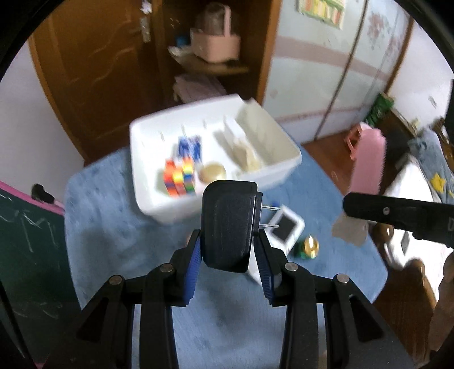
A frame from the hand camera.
Question: Does moving the pink stool at <352, 138> to where the multicoloured cube at <178, 178> is mean moving it farther from the camera or closer to the camera?
Answer: closer

Question: Is the multicoloured cube at <178, 178> positioned nearer to the camera than the black plug adapter at <230, 204>, or farther away from it? Answer with closer or farther.
Answer: farther

Question: To reach the white divided bin at <155, 133>, which is stationary, would the pink stool at <352, 138> move closer to the camera or farther from the camera?
Answer: closer

Question: To bring the black plug adapter at <230, 204> to the pink stool at <352, 138>, is the motion to the right or to the left in the image?
Answer: right

Question: From the camera's view, to reach the pink stool at <352, 138>, which way must the white divided bin at <155, 133> travel horizontally?
Answer: right

Question: Which way, left or right, should the pink stool at <352, 138> be dragged across the image to reach the multicoloured cube at <178, 178>?
Answer: left

Question: vertically in the picture, does the black plug adapter at <230, 204> go down or up to reach the white divided bin at <155, 133>?
Answer: up

